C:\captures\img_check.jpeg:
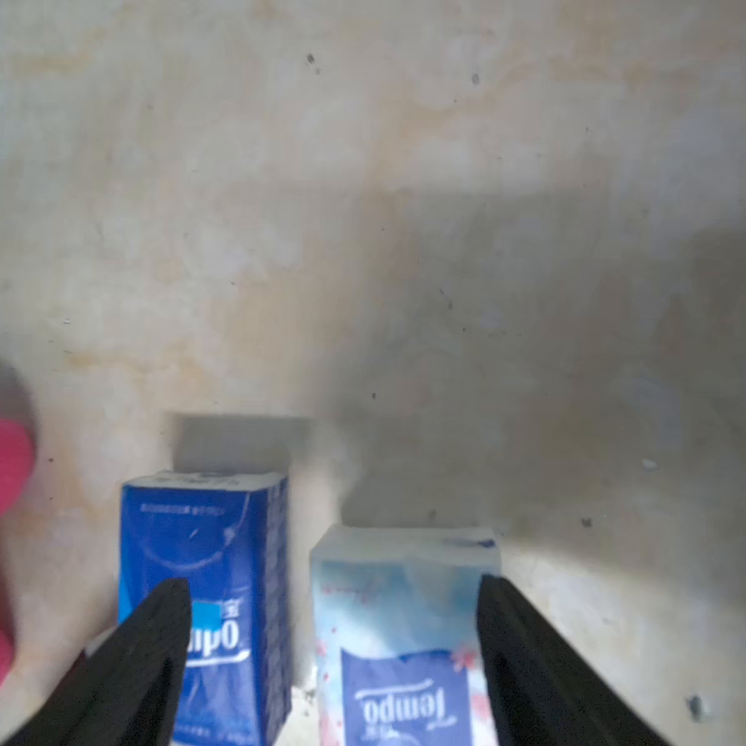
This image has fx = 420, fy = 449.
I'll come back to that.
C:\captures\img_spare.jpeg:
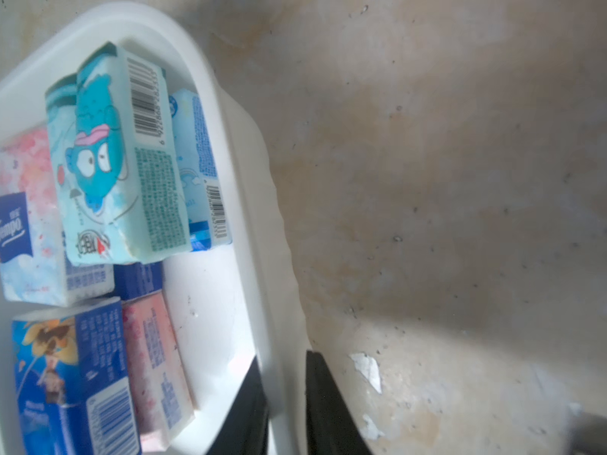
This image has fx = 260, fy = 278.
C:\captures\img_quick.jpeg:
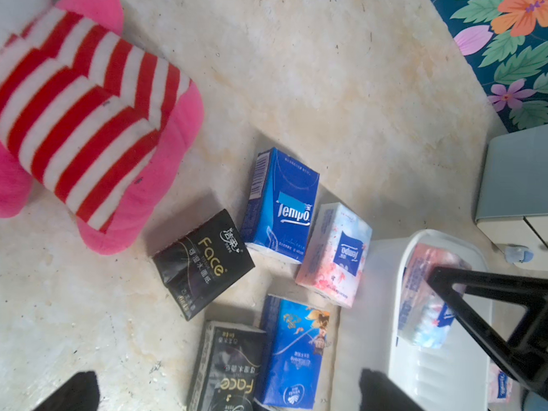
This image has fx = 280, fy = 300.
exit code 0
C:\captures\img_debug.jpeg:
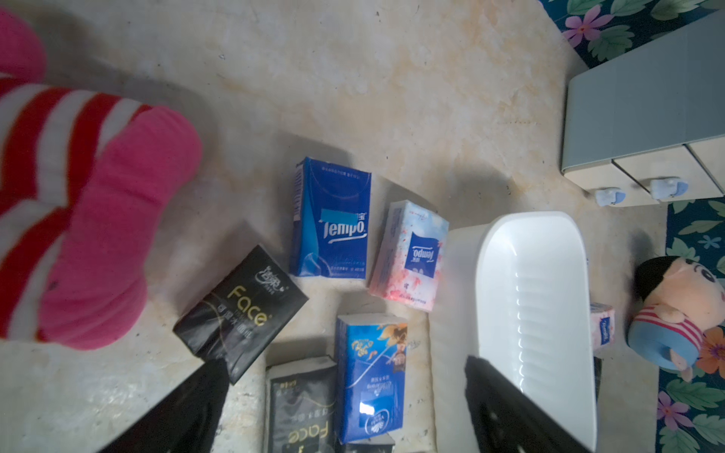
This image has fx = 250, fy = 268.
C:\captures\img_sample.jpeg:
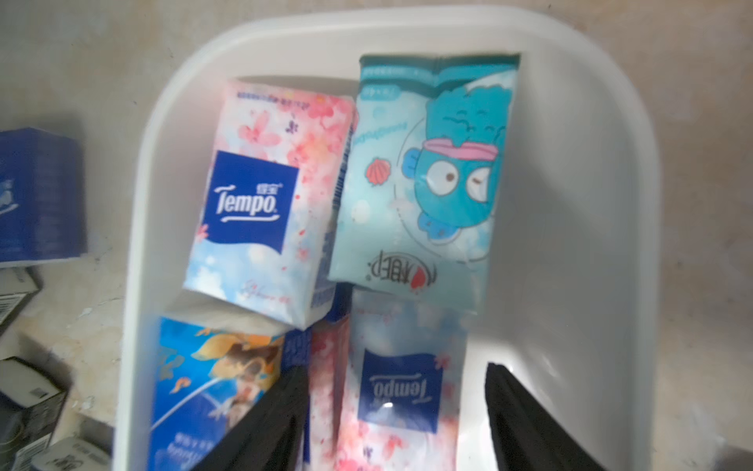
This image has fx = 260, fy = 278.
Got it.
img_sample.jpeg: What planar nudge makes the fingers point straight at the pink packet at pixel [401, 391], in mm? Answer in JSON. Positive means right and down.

{"right_mm": 6, "down_mm": 14}

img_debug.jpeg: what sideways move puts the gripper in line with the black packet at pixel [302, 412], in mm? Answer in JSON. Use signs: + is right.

{"right_mm": -31}

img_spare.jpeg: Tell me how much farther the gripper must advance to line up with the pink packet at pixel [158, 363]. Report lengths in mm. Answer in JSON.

{"result_mm": 34}

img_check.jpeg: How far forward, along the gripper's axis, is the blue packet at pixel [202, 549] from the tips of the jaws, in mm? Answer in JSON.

{"result_mm": 26}

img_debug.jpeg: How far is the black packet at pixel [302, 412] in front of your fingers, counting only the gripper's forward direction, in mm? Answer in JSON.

{"result_mm": 31}

